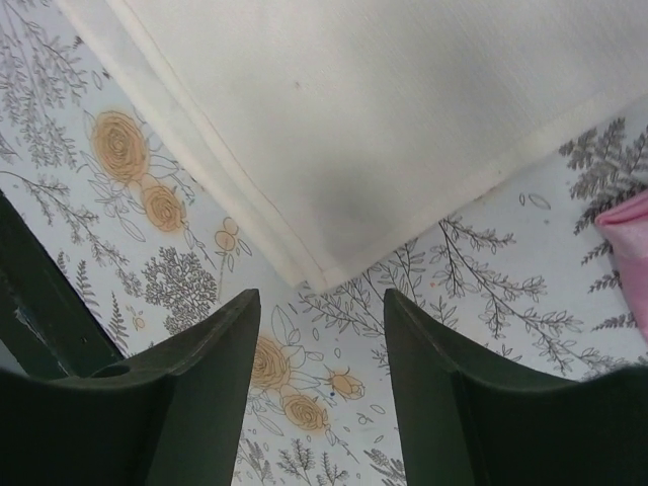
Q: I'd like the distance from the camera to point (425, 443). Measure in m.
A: Looks like 0.088 m.
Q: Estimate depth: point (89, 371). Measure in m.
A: 0.311 m, roughly.
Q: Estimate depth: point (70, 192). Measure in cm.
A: Approximately 24.8 cm.
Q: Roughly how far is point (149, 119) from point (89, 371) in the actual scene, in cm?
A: Best guess: 21.5 cm.
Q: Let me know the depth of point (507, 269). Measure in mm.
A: 169 mm.
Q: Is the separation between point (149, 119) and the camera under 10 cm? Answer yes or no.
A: no
